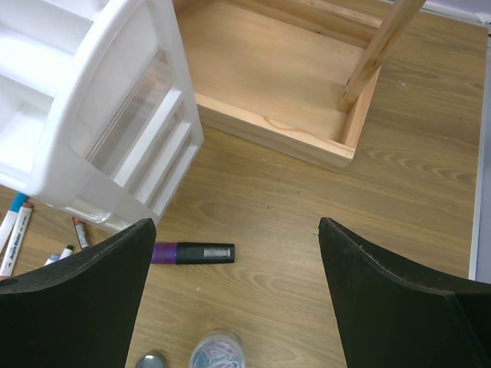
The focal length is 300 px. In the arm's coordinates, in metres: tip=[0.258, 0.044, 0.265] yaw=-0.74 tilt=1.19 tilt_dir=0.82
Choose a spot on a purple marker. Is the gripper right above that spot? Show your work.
Purple marker: pixel (167, 253)
Going straight down, the gripper lands at: (237, 262)
Offset right in the image ≈ -0.087 m
Offset up in the image ≈ 0.011 m
Image right, in the arm's axes = (cos(yaw), sin(yaw)) = (cos(-0.74), sin(-0.74)) = (0.738, -0.674)
Image up, in the arm's axes = (-sin(yaw), cos(yaw)) = (0.674, 0.738)
Move = offset right · image right + offset up · image up = -0.087 · (0.738, -0.674) + 0.011 · (0.674, 0.738) = (-0.057, 0.067) m
Target = tip + move = (0.258, 0.044) + (-0.057, 0.067) = (0.201, 0.111) m
Distance to move = √((-0.057)² + 0.067²) = 0.088 m
Lined up (within 0.02 m)? 0.088 ≥ 0.02, so no
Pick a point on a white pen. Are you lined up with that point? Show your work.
White pen: pixel (24, 214)
Going straight down, the gripper lands at: (237, 262)
Offset right in the image ≈ -0.278 m
Offset up in the image ≈ 0.061 m
Image right, in the arm's axes = (cos(yaw), sin(yaw)) = (cos(-0.74), sin(-0.74)) = (0.738, -0.674)
Image up, in the arm's axes = (-sin(yaw), cos(yaw)) = (0.674, 0.738)
Move = offset right · image right + offset up · image up = -0.278 · (0.738, -0.674) + 0.061 · (0.674, 0.738) = (-0.164, 0.232) m
Target = tip + move = (0.258, 0.044) + (-0.164, 0.232) = (0.094, 0.276) m
Distance to move = √((-0.164)² + 0.232²) = 0.284 m
Lined up (within 0.02 m)? 0.284 ≥ 0.02, so no
